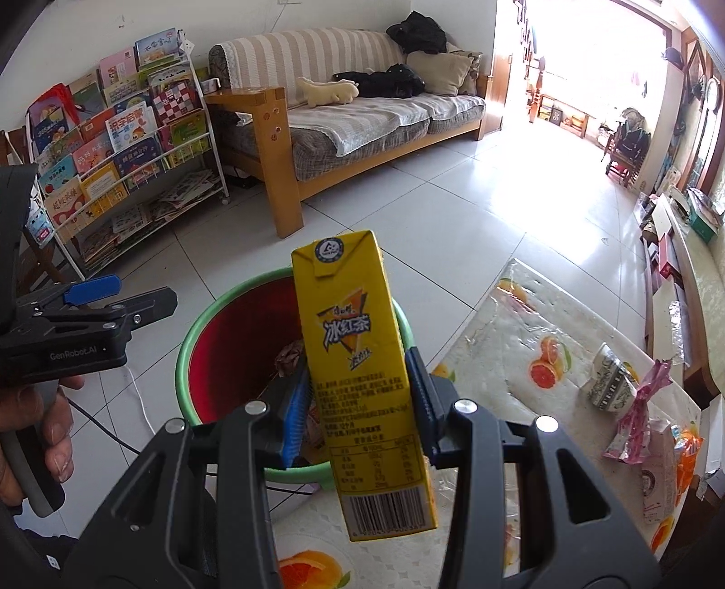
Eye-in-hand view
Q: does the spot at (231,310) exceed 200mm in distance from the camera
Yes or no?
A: yes
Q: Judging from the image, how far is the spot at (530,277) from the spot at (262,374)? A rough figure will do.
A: 432mm
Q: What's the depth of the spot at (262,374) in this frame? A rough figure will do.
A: 397mm
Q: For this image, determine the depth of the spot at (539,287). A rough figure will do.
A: 350mm
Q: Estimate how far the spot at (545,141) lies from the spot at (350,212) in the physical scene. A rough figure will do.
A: 2658mm
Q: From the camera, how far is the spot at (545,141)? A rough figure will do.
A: 2274mm
